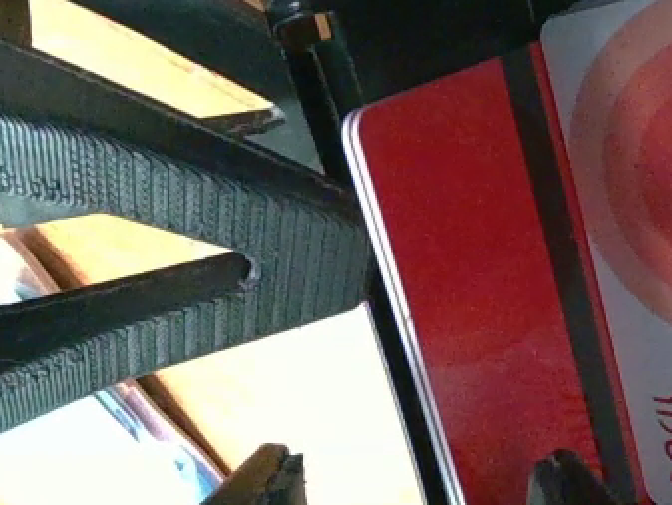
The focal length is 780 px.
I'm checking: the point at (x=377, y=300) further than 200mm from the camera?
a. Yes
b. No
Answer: b. No
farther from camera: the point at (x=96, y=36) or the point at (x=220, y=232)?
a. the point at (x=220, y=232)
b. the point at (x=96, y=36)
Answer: b. the point at (x=96, y=36)
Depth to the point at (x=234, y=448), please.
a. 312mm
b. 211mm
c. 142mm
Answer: b. 211mm
